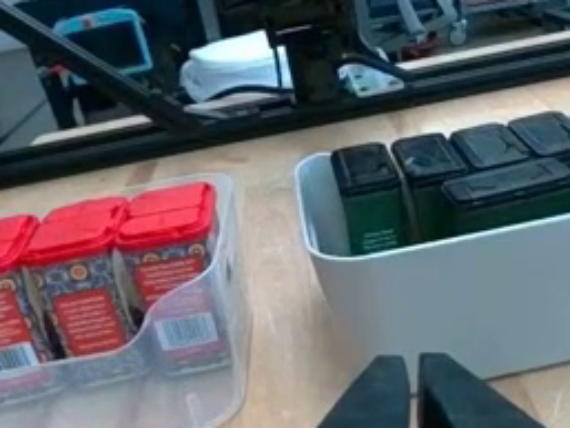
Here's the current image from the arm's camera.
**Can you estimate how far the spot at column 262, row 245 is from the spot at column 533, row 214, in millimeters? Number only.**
234

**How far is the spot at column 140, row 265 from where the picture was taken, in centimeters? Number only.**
34

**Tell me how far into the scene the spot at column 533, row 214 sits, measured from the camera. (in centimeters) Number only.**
32

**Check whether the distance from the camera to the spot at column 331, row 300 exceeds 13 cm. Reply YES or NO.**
YES.

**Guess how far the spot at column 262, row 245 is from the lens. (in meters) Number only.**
0.51

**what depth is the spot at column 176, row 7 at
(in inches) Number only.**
113

